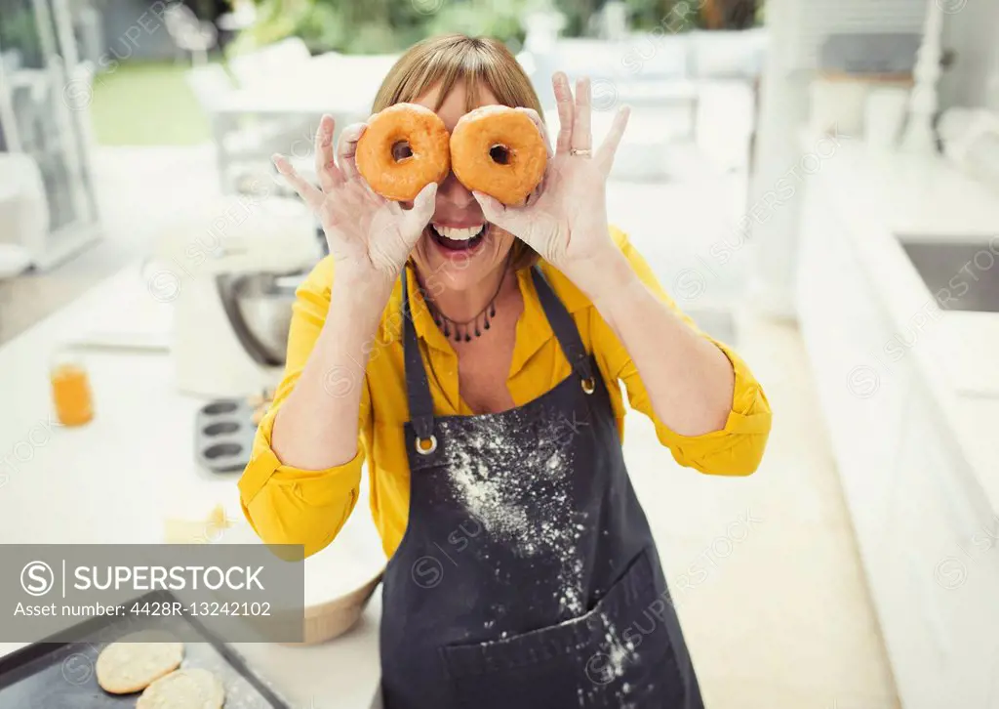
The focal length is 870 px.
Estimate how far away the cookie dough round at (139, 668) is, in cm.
103.5
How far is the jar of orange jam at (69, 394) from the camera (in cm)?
165.1
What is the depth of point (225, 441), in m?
1.581
